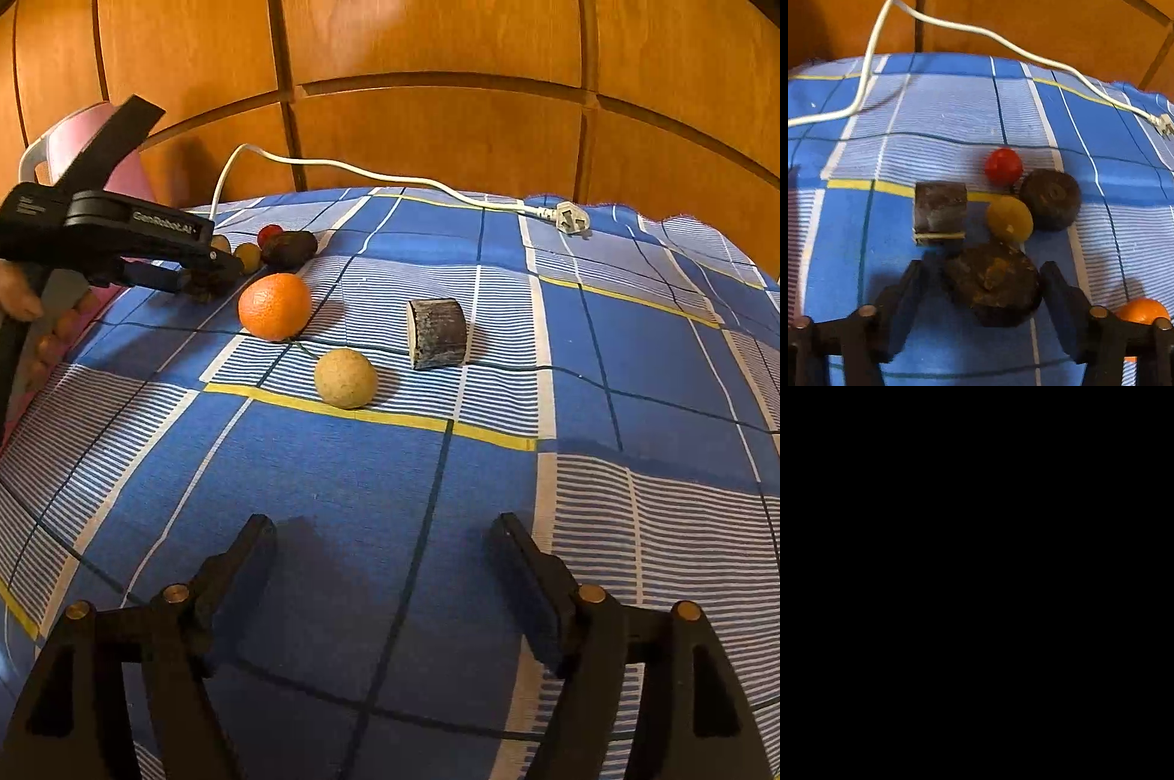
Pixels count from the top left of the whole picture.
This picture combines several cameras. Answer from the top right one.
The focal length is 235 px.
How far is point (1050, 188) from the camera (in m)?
0.142
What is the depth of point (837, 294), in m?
0.102
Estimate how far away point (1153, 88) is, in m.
0.321
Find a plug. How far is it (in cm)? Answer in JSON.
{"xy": [1166, 126], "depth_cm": 24.9}
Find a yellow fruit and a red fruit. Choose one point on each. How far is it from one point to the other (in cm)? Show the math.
Yellow fruit: at (1010, 219), depth ≈ 12.9 cm
Red fruit: at (1003, 165), depth ≈ 14.8 cm
Gap in the image plane ≈ 3.3 cm
Depth gap = 14.8 - 12.9 = 1.9 cm
Straight-line distance = √(gap in the image plane² + depth gap²) = √(3.3² + 1.9²) = 3.8 cm
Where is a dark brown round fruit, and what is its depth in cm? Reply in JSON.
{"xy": [993, 286], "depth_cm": 10.0}
